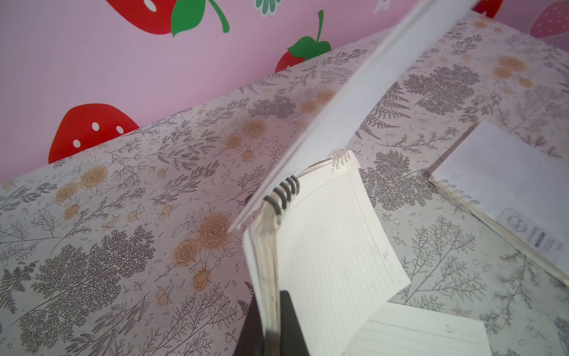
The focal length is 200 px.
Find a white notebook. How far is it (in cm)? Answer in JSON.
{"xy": [402, 330], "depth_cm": 19.4}
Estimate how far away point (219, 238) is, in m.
0.248
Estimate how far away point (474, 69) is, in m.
0.354
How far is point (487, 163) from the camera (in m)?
0.263
